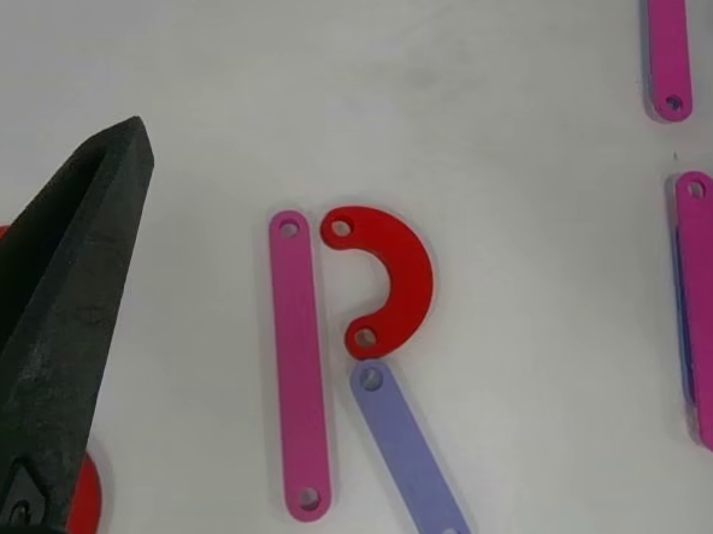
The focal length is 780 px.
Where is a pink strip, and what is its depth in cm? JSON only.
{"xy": [298, 350], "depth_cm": 32.8}
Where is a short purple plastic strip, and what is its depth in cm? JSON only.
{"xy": [378, 395], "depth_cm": 32.6}
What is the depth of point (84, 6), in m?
0.386
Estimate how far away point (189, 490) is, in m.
0.308
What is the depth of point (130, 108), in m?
0.366
